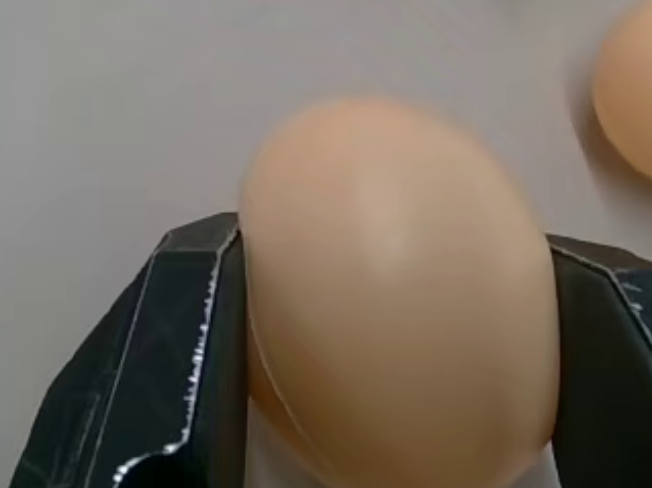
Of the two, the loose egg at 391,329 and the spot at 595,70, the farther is the spot at 595,70.
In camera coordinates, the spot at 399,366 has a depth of 3.2in.
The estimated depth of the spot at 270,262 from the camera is 3.4in.
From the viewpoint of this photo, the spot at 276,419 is 3.5in away.
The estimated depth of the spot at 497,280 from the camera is 3.2in.
